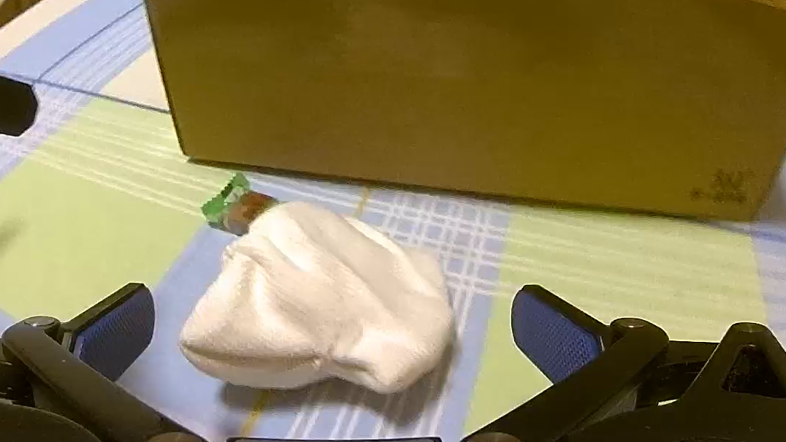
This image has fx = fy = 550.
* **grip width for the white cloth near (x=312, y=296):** 8.3 centimeters
